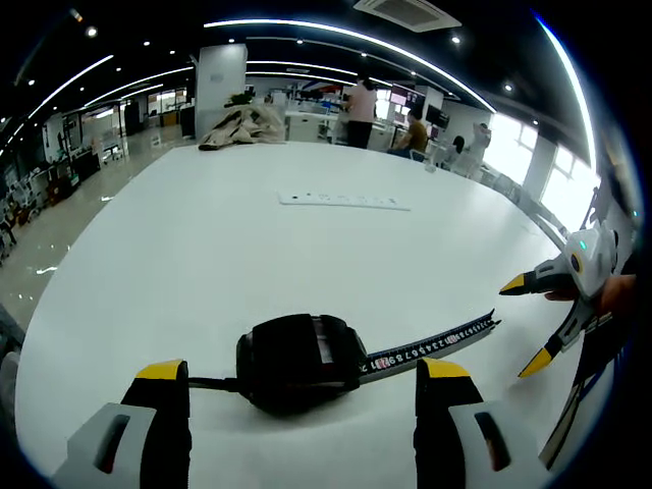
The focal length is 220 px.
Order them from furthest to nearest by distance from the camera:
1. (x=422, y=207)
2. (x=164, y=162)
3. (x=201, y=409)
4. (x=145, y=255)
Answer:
(x=164, y=162)
(x=422, y=207)
(x=145, y=255)
(x=201, y=409)

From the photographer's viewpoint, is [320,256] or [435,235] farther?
[435,235]

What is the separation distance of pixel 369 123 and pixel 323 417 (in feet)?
10.533

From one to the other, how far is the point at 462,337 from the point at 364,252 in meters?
0.185

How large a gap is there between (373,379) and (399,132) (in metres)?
3.731

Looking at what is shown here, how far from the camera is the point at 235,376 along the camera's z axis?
0.160 metres

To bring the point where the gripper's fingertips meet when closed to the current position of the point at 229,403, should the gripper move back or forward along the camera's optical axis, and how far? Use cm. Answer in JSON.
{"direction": "forward", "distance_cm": 2.5}

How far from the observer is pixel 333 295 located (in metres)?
0.245

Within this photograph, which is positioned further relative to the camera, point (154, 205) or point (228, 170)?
point (228, 170)

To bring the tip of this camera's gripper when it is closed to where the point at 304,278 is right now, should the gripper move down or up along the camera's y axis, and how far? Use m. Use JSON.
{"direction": "up", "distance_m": 0.035}

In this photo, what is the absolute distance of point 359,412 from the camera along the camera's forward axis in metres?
0.148

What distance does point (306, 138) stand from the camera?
110.39 inches

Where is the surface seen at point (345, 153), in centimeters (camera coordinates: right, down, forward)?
(13.6, -43.2, 80.4)

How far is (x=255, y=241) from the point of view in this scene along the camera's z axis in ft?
0.978

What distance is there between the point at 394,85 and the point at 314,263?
393.3cm

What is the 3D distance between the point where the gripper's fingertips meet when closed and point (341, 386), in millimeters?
33

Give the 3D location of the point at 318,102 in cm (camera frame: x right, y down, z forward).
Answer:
(14.8, -403.1, 451.6)

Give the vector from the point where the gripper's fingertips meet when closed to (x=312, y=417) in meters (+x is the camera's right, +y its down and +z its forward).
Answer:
(-0.004, 0.071, 0.027)

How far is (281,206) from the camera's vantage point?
0.385 metres

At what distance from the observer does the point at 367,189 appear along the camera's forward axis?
0.510m

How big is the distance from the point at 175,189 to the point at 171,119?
6.068 meters

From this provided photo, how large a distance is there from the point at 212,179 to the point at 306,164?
0.280 meters

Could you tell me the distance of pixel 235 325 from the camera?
0.651 feet

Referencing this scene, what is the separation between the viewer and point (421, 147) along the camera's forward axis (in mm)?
2615

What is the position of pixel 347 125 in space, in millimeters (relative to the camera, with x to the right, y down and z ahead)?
(508, -1913, 2662)

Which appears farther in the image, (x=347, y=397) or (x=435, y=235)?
(x=435, y=235)

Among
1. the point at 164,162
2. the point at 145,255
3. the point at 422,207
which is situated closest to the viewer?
the point at 145,255
